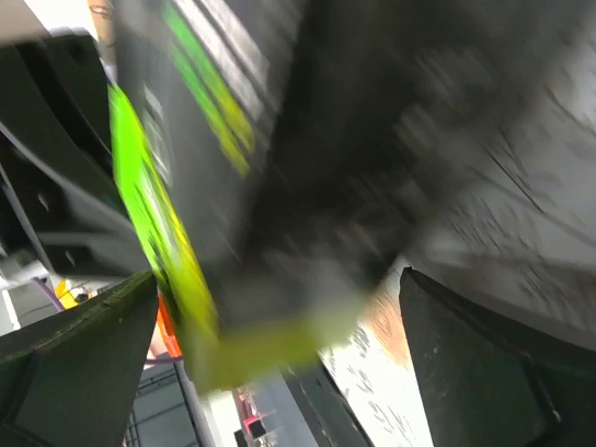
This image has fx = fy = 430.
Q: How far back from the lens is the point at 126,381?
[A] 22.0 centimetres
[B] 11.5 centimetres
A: [B]
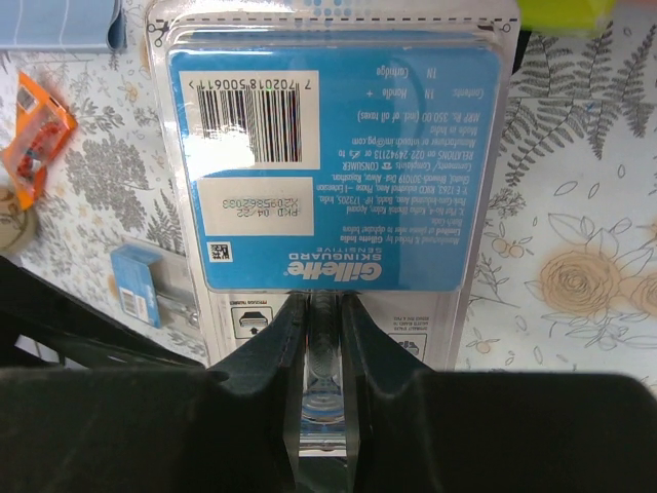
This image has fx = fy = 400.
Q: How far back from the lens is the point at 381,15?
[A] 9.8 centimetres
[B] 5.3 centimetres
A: [A]
